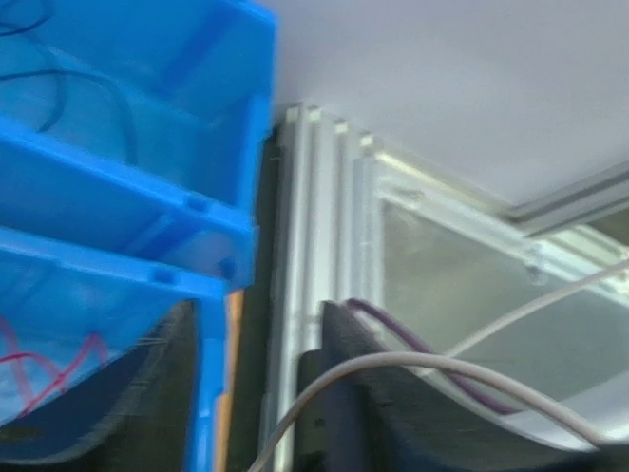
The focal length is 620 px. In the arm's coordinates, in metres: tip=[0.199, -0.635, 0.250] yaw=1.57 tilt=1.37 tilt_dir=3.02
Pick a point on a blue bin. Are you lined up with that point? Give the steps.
Blue bin: at (43, 62)
Spot straight below the gripper: (35, 438)
Error right in the image ≈ -0.037 m
Error up in the image ≈ 0.230 m
Image right, in the arm's axes = (cos(yaw), sin(yaw)) = (cos(1.57), sin(1.57)) = (0.001, 1.000)
Image up, in the arm's axes = (-sin(yaw), cos(yaw)) = (-1.000, 0.001)
Move = error right · image right + error up · image up = -0.037 · (0.001, 1.000) + 0.230 · (-1.000, 0.001) = (-0.230, -0.037) m
Goal = tip + move = (0.199, -0.635) + (-0.230, -0.037) = (-0.031, -0.672) m
Length of the move = √((-0.230)² + (-0.037)²) = 0.233 m
Lined up (within 0.02 m)? 0.233 ≥ 0.02, so no
